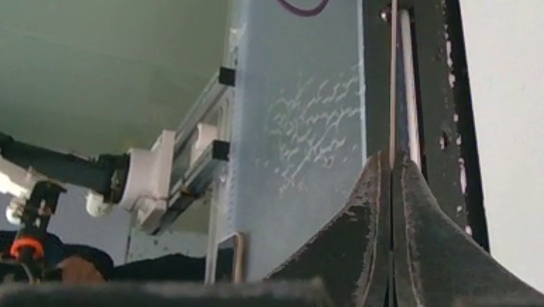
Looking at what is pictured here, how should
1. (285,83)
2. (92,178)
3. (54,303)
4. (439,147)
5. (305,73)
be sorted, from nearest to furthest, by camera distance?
(54,303), (439,147), (305,73), (285,83), (92,178)

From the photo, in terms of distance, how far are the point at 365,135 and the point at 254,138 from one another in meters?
0.306

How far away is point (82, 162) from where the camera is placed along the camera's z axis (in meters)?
1.173

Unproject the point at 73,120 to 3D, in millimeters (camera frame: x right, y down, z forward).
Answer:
(-616, -112, 2105)

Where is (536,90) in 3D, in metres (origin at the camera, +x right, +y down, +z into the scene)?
(0.157, -0.037, 0.340)

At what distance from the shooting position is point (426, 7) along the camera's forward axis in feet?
1.546

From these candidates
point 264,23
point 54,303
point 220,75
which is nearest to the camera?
point 54,303

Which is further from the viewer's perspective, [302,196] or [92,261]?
[92,261]

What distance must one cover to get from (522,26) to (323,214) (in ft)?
0.906

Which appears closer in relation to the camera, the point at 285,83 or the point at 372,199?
the point at 372,199

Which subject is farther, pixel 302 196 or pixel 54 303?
pixel 302 196

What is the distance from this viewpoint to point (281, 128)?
2.365 ft

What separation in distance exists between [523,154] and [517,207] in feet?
0.105

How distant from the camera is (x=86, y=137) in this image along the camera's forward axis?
2.189 metres

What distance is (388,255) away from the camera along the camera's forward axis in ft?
0.292

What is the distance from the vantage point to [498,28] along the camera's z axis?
0.384m

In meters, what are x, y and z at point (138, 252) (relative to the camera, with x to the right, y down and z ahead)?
(-0.247, 0.189, 1.269)

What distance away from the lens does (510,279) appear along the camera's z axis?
0.077 m

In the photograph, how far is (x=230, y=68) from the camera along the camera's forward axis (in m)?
0.958

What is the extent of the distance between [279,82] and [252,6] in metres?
0.237

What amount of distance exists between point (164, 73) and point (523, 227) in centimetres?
163.8

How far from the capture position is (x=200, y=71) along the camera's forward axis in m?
1.880

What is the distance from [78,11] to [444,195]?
58.26 inches
